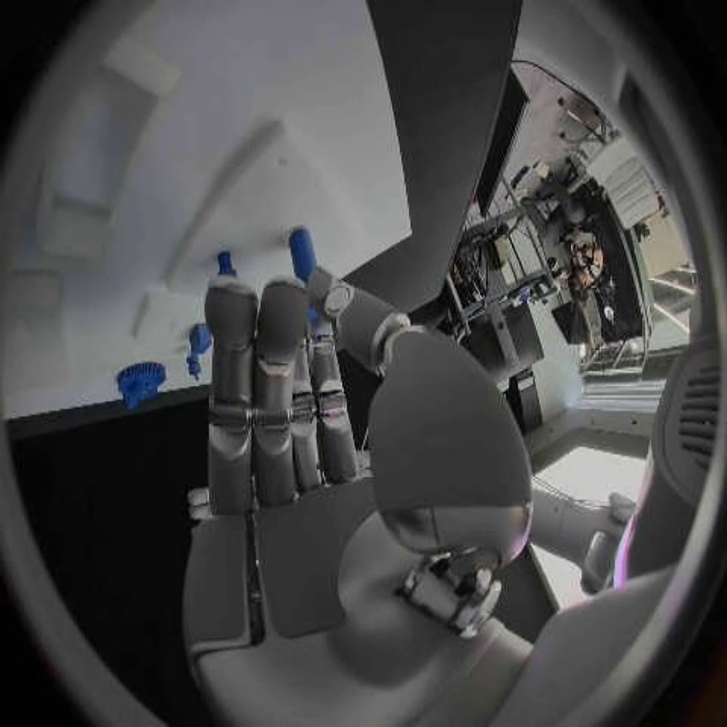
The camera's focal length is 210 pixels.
The short blue peg seen at <302, 252> sits 5 inches from the camera.
The segment joining point <190, 288> and point <321, 174> has a length of 4 inches.
The picture puts point <321, 174> at a depth of 4 inches.
In terms of distance to the camera, between point <511, 291> and point <435, 190> the larger belongs to point <511, 291>.
By my estimate, point <205, 282> is 5 inches from the camera.
Going straight from point <435, 190> to the short blue peg seen at <302, 252> covers 5 inches.
The camera is separated from point <208, 341> by 6 inches.
The picture puts point <190, 288> at a depth of 4 inches.
